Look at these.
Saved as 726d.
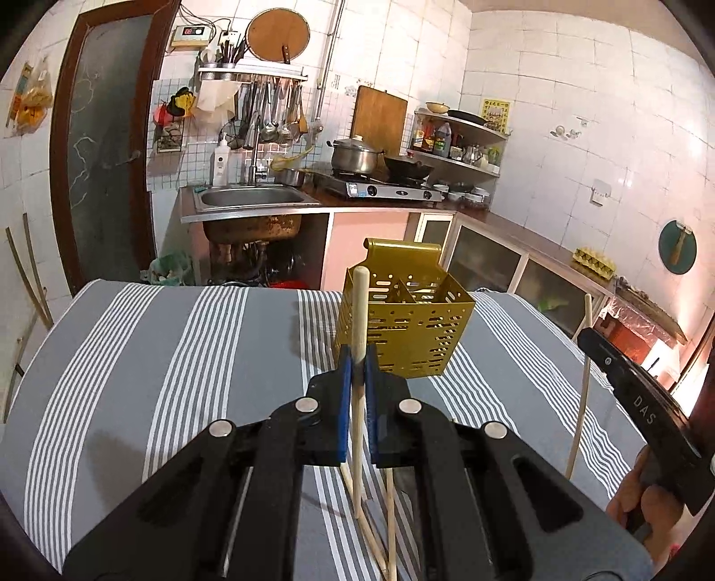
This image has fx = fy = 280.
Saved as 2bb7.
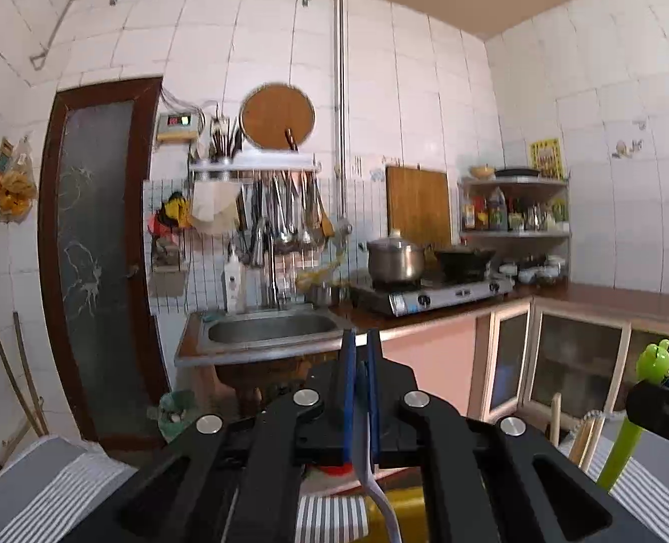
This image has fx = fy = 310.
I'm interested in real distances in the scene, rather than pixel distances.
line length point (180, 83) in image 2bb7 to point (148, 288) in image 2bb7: 973 millimeters
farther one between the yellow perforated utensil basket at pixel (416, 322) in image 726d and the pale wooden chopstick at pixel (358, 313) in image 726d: the yellow perforated utensil basket
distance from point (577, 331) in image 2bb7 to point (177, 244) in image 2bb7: 1784 millimeters
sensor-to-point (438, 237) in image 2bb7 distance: 1733 millimeters
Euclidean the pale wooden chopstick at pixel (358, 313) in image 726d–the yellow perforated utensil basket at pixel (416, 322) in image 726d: 205 millimeters
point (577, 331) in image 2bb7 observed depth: 1085 millimeters
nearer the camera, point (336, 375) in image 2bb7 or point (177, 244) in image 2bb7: point (336, 375) in image 2bb7
